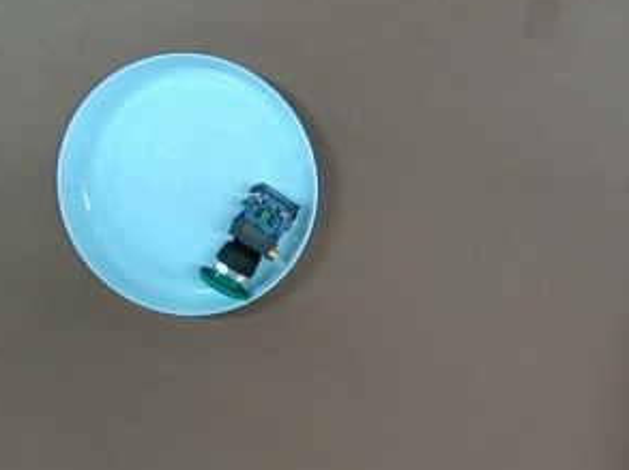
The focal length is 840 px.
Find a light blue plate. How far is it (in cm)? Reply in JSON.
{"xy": [151, 179], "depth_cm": 59.7}
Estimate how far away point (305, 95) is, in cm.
59.1
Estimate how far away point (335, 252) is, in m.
0.604
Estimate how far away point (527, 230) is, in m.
0.597
